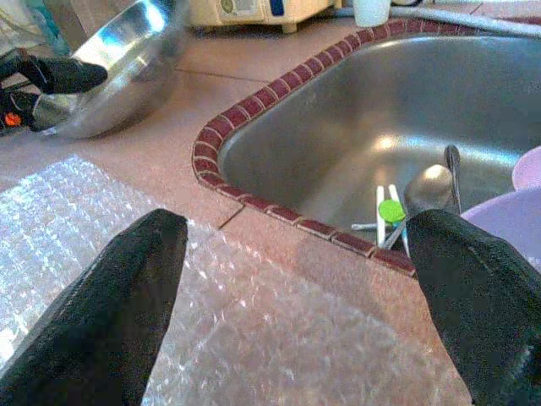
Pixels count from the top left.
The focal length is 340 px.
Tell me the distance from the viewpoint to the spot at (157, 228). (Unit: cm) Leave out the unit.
8.0
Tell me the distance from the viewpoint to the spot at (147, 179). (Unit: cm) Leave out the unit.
22.3
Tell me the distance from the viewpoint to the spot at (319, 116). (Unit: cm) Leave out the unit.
36.1
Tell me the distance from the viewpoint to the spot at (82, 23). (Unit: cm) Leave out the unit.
40.2
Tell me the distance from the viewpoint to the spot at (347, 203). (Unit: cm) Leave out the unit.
36.9
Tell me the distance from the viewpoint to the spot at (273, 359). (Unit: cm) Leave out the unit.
11.5
